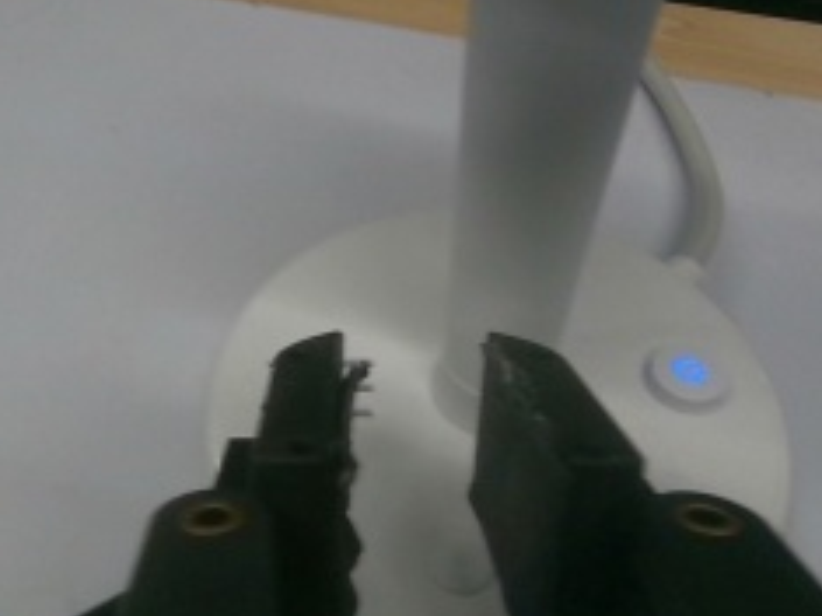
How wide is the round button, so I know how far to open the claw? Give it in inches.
0.6 inches
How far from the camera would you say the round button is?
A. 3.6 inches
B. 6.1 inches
B. 6.1 inches
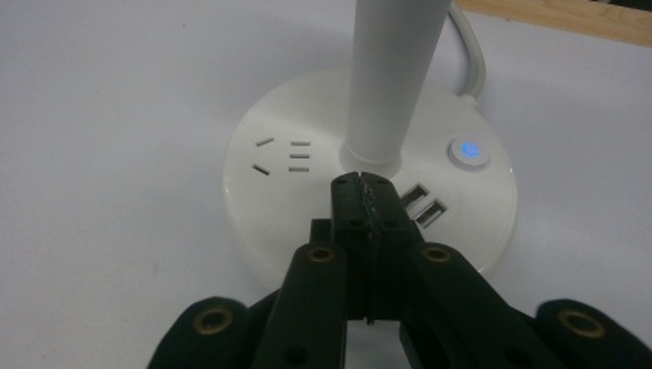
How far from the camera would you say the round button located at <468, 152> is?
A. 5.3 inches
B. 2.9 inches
A. 5.3 inches
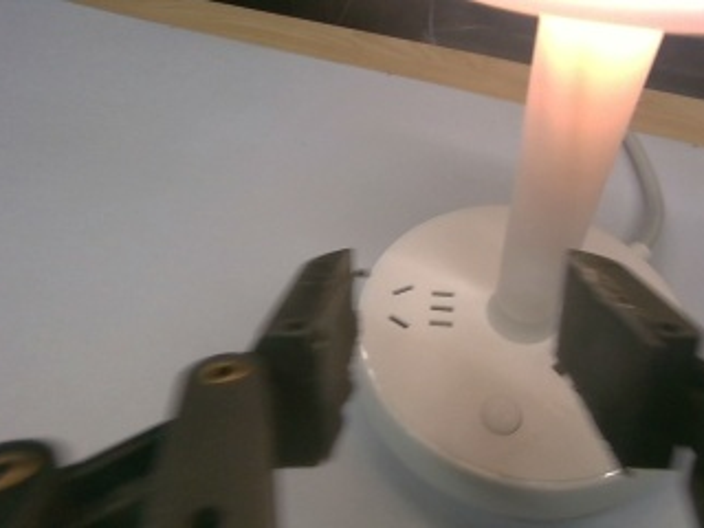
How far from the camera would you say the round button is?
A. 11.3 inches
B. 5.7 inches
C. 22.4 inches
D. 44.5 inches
B. 5.7 inches
